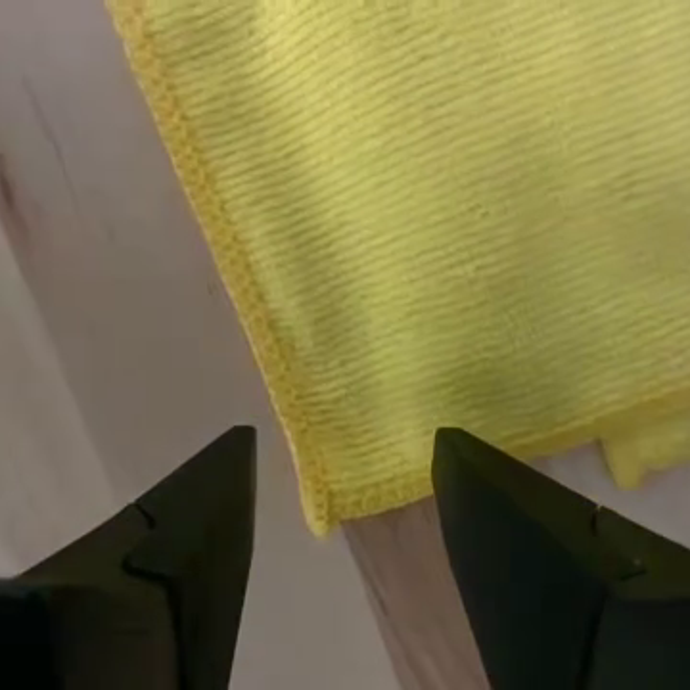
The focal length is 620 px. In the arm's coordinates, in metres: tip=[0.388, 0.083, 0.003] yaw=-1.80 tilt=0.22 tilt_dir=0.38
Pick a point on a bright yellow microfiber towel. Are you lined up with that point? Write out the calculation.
Bright yellow microfiber towel: at (524, 211)
Going straight down, the gripper lands at: (360, 433)
Gap right in the image ≈ 0.030 m
Gap up in the image ≈ 0.044 m
Image right, in the arm's axes = (cos(yaw), sin(yaw)) = (cos(-1.80), sin(-1.80)) = (-0.227, -0.974)
Image up, in the arm's axes = (-sin(yaw), cos(yaw)) = (0.974, -0.227)
Move = gap right * image right + gap up * image up = 0.030 * (-0.227, -0.974) + 0.044 * (0.974, -0.227) = (0.036, -0.039) m
Target = tip + move = (0.388, 0.083) + (0.036, -0.039) = (0.424, 0.044) m
Length of the move = sqrt(0.036^2 + (-0.039)^2) = 0.053 m
Lined up (within 0.02 m)? 0.053 >= 0.02, so no
